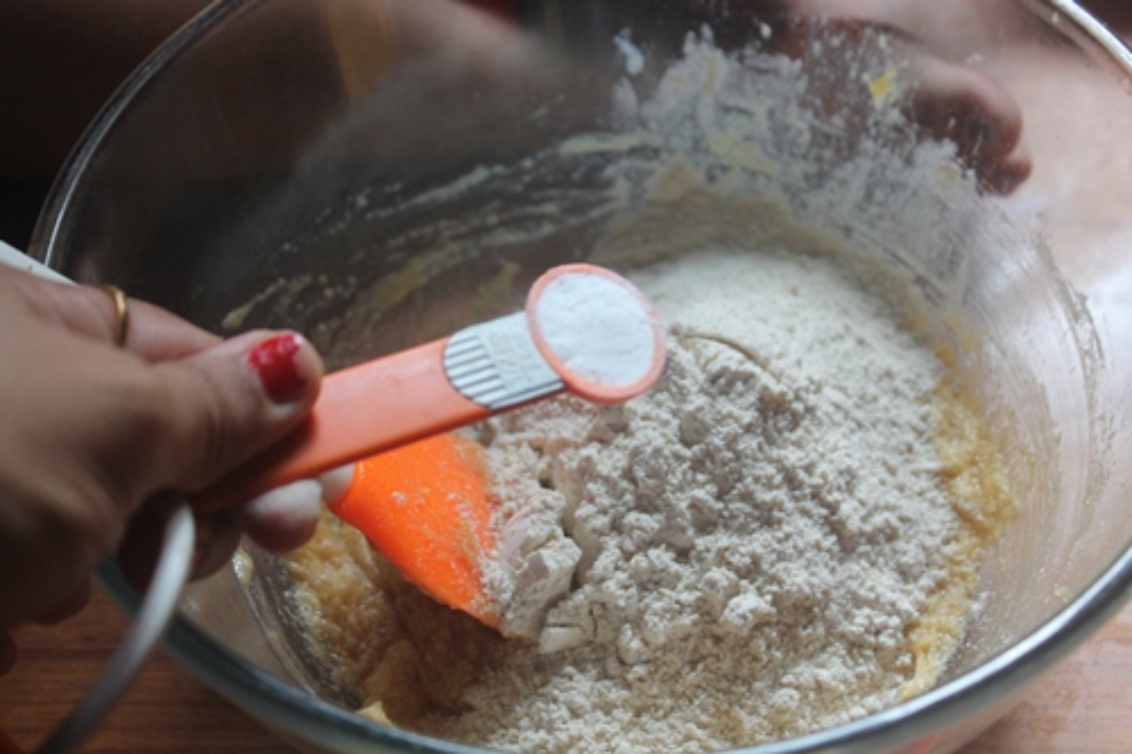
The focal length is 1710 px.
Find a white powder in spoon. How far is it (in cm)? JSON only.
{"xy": [596, 329], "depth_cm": 35.8}
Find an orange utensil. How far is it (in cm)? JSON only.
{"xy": [442, 397], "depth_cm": 33.7}
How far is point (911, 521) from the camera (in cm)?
41.0
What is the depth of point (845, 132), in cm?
46.3
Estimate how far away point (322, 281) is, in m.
0.458
